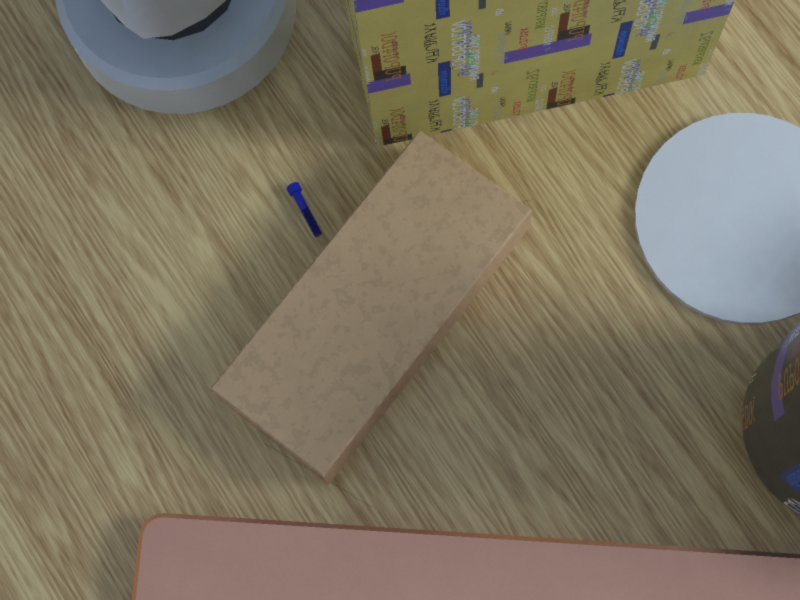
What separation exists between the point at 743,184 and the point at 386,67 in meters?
0.172

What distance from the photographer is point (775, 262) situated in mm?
620

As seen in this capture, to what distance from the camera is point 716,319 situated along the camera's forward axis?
0.619 m

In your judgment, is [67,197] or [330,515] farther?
[67,197]

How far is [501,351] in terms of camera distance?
620 millimetres

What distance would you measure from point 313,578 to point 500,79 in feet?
0.717

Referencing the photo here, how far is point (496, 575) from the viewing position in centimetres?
58.5

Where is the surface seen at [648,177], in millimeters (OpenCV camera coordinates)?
(108, -53, 632)

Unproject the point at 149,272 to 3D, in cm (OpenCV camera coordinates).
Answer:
(-11.0, -1.2, 63.5)

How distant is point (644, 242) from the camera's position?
62.5cm

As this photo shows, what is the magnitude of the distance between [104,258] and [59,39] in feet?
0.354

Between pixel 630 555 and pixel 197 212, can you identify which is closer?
pixel 630 555

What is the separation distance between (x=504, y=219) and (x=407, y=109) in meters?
0.062

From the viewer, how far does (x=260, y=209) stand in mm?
640

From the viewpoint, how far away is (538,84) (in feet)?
2.017

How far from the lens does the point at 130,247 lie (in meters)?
0.638

